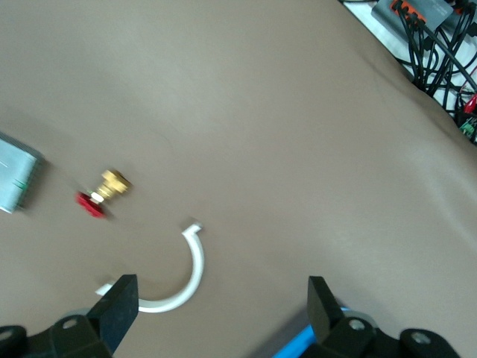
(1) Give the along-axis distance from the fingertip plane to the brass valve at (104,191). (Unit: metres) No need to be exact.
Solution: Approx. 0.29 m.
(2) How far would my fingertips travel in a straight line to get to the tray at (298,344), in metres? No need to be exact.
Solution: Approx. 0.38 m.
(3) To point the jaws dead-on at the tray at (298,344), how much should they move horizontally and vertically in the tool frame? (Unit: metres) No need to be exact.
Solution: Right: 0.10 m, down: 0.23 m.
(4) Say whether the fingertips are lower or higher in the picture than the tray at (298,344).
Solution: Higher.
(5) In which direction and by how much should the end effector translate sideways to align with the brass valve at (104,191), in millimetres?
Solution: Left: 205 mm.
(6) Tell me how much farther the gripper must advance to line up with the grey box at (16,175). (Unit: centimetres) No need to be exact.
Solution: Approx. 28 cm.
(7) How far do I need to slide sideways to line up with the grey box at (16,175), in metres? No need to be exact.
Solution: Left: 0.34 m.
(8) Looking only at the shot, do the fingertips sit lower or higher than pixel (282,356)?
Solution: Higher.
